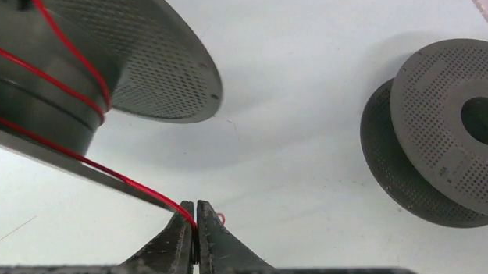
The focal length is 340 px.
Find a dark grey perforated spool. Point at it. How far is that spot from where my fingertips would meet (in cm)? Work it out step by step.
Where the fingertips would meet: pixel (196, 207), depth ~ 14.9 cm
Dark grey perforated spool: pixel (400, 179), depth ~ 36.9 cm
Forward = object depth - fingertip depth = 36.9 - 14.9 = 22.0 cm
Right of the fingertips ~ 22.5 cm
Down from the fingertips ~ -0.5 cm
Distance = sqrt(forward**2 + right**2 + down**2) = sqrt(22.0**2 + 22.5**2 + (-0.5)**2) = 31.5 cm
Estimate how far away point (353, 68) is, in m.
0.43
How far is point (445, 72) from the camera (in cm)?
35.0
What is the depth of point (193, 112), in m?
0.20
